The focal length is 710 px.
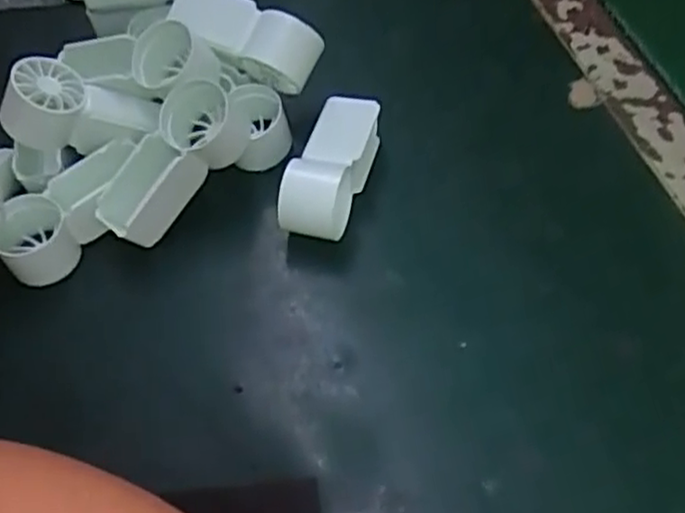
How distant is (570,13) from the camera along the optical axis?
1.635 ft

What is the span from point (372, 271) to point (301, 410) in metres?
0.089

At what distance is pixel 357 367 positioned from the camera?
352 millimetres

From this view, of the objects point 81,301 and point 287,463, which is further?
point 81,301

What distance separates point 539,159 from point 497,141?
0.026 metres

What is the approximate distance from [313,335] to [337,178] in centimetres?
8.1

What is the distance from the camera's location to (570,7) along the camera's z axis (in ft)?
1.641

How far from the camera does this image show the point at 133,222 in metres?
0.371

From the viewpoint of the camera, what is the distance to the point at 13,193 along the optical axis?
38.0 cm

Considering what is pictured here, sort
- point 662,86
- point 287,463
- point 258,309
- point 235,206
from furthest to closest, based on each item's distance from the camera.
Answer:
point 662,86
point 235,206
point 258,309
point 287,463

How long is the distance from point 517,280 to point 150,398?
0.642 feet

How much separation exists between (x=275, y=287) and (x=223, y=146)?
0.082 meters

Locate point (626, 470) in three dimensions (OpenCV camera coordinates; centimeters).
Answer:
(12.6, 9.5, 32.0)

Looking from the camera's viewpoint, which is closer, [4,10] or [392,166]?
[392,166]

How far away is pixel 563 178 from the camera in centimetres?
39.7

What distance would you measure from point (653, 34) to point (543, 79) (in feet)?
0.831

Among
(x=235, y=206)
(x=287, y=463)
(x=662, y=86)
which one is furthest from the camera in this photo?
(x=662, y=86)

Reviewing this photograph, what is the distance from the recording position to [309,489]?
317 millimetres

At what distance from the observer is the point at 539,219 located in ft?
1.269

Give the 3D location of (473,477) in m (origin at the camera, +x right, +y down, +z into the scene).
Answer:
(0.059, 0.099, 0.320)

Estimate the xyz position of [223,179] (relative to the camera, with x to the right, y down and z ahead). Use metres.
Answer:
(-0.068, -0.043, 0.400)

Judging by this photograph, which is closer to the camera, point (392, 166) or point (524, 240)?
point (524, 240)

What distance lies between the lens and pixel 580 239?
1.258ft
